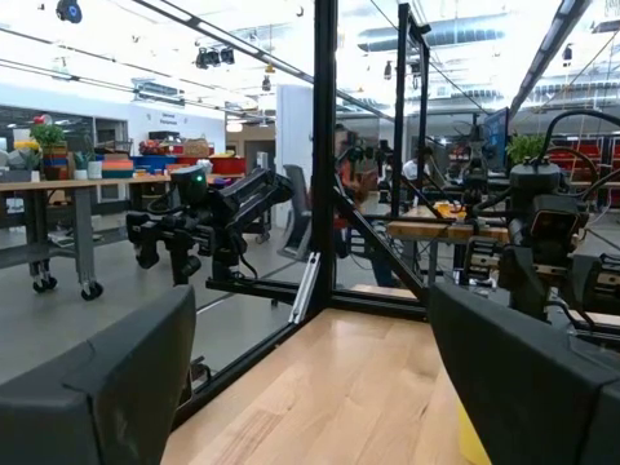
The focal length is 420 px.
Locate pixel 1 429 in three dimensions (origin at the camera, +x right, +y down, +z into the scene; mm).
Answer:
(-31, 20, 39)

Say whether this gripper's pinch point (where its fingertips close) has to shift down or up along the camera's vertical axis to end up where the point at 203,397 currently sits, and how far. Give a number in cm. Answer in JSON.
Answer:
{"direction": "down", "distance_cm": 17.6}

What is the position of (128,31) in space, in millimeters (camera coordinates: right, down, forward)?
(-2310, -2555, 5115)

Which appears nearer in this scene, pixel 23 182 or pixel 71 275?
pixel 23 182

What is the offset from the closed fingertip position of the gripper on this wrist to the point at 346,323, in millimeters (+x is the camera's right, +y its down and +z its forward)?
(60, 141, 627)

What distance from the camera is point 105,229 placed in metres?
4.511

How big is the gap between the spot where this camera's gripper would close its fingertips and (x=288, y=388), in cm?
44.6

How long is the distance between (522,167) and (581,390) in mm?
594

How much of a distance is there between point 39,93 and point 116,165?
2.195 m

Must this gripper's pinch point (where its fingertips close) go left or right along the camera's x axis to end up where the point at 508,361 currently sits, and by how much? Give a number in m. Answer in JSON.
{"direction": "right", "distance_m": 0.033}

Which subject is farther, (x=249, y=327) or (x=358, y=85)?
(x=358, y=85)

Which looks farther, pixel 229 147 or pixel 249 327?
pixel 229 147

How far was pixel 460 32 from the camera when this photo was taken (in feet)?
16.058

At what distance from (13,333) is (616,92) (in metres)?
6.371

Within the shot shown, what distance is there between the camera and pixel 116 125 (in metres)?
5.493

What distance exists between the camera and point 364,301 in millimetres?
805

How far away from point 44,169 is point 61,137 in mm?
315

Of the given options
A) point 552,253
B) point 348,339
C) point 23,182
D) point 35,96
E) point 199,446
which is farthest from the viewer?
point 35,96

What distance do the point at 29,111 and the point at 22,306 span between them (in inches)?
116.65

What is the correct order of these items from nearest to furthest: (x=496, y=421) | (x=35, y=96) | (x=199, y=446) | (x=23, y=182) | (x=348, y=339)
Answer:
(x=496, y=421)
(x=199, y=446)
(x=348, y=339)
(x=23, y=182)
(x=35, y=96)

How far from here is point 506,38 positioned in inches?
192.63

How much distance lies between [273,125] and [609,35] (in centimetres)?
391.8

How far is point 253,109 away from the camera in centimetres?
554.5

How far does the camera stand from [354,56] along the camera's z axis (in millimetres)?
5069

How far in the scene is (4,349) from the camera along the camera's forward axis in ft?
8.095

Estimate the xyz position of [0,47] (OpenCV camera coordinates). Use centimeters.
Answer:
(-355.7, -213.3, 451.3)

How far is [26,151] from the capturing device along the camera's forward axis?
2.964 metres
